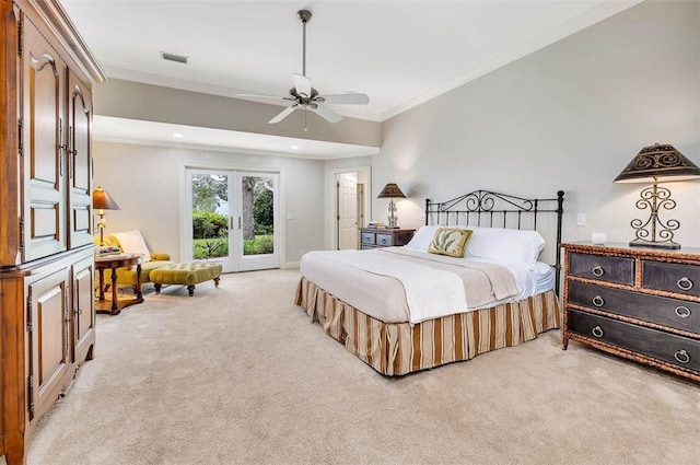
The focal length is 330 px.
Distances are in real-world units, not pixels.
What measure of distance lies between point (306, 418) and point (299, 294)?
2.32 m

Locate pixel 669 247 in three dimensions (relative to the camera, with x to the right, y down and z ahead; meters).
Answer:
(2.26, 0.11, 2.32)

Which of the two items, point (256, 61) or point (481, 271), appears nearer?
point (481, 271)

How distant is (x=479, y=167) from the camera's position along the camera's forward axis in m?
4.23

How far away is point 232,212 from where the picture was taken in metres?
6.50

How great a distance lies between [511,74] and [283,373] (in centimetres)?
395

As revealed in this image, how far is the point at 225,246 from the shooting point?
6504mm

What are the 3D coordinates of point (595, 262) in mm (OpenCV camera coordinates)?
(1933, 232, 2578)

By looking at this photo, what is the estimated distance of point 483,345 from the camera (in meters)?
2.76

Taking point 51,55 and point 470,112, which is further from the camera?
point 470,112

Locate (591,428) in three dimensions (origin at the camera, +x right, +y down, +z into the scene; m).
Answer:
(1.32, 1.07, 1.79)

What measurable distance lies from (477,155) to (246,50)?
10.0ft

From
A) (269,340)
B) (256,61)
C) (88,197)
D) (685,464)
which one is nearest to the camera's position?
(685,464)

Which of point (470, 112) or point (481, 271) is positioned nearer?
point (481, 271)

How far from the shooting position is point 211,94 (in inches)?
181

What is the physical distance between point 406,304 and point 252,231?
16.6 ft

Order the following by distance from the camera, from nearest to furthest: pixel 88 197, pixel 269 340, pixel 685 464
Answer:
pixel 685 464 → pixel 88 197 → pixel 269 340

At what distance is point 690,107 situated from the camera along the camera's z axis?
98.1 inches

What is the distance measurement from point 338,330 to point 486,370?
1250 mm

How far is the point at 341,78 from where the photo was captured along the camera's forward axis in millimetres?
4391

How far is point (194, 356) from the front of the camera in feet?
9.02

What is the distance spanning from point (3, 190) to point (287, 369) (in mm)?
1929

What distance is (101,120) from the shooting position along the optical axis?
13.9ft
